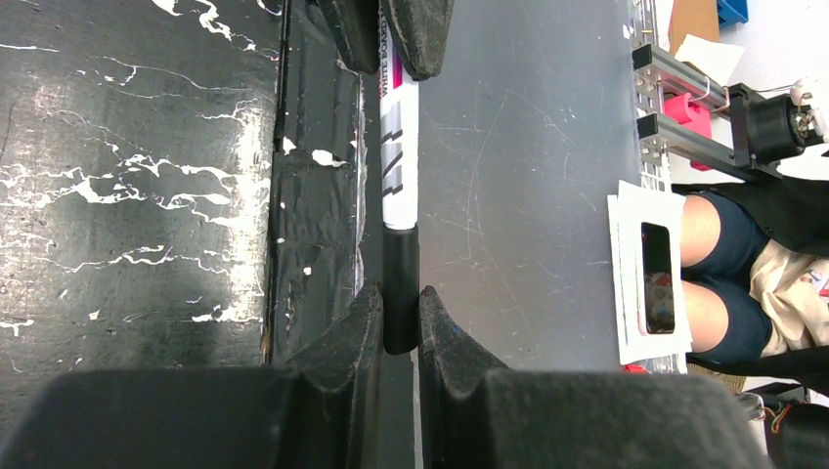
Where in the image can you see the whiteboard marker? x=400, y=166
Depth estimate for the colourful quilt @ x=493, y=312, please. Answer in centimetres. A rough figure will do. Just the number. Not in view.
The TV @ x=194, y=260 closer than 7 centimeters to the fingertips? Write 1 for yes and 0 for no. No TV in view.
